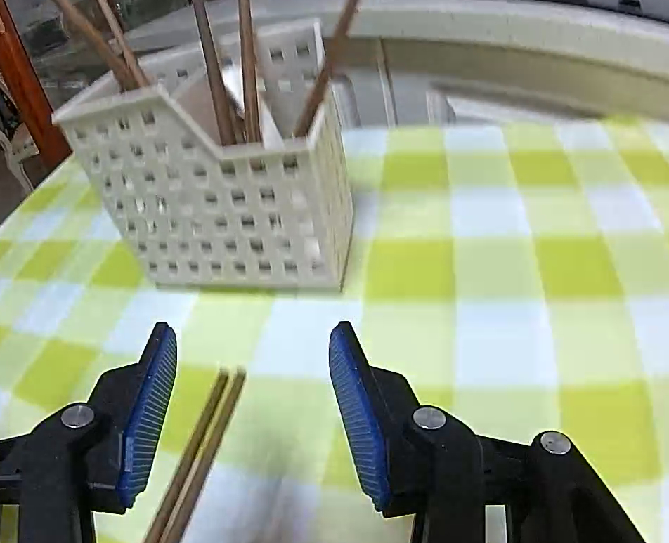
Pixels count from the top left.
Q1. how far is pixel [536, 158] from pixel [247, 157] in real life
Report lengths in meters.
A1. Close to 0.263 m.

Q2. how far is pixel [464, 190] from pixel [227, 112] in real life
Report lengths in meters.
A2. Close to 0.189 m.

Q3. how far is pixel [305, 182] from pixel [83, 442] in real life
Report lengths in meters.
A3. Close to 0.165 m.

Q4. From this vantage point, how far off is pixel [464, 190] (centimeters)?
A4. Estimated at 32.5 cm.

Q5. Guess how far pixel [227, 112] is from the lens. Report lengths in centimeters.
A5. Roughly 23.8 cm from the viewpoint.

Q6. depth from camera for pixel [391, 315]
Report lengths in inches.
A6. Approximately 9.9 in.

